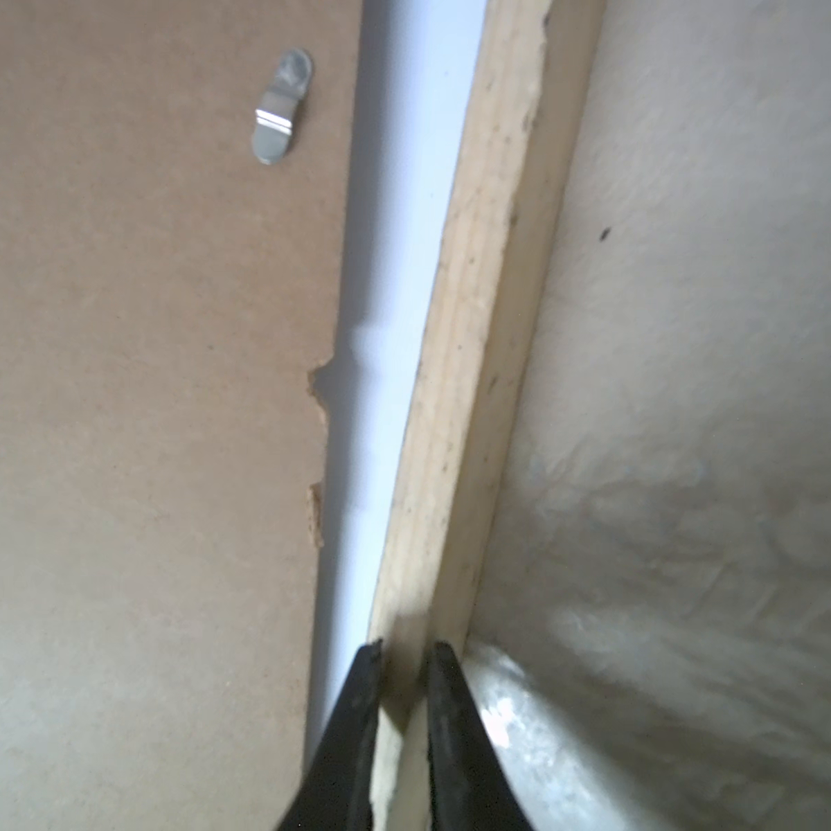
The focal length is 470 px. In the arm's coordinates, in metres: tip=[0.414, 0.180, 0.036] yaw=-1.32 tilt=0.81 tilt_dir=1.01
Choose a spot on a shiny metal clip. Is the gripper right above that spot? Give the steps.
Shiny metal clip: pixel (282, 108)
Going straight down, the gripper lands at: (399, 677)
Gap right in the image ≈ -0.019 m
Gap up in the image ≈ 0.113 m
Image right, in the arm's axes = (cos(yaw), sin(yaw)) = (cos(-1.32), sin(-1.32)) = (0.248, -0.969)
Image up, in the arm's axes = (-sin(yaw), cos(yaw)) = (0.969, 0.248)
Move = gap right × image right + gap up × image up = -0.019 × (0.248, -0.969) + 0.113 × (0.969, 0.248) = (0.105, 0.046) m
Goal = tip + move = (0.414, 0.180) + (0.105, 0.046) = (0.519, 0.226) m
Length of the move = √(0.105² + 0.046²) = 0.115 m
Lined up (within 0.02 m)? 0.115 ≥ 0.02, so no
